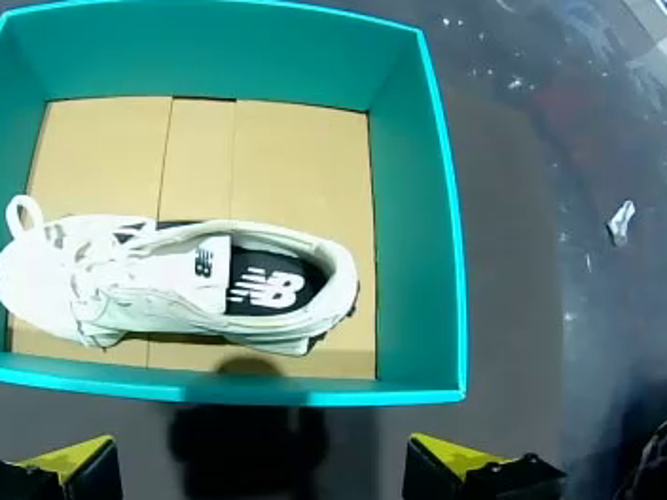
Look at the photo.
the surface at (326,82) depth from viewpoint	38.2 cm
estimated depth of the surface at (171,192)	35.2 cm
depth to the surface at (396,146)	36.3 cm
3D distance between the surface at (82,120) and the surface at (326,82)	25.3 cm
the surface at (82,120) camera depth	34.3 cm
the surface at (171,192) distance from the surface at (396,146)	21.3 cm
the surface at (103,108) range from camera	35.2 cm
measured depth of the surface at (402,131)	34.9 cm
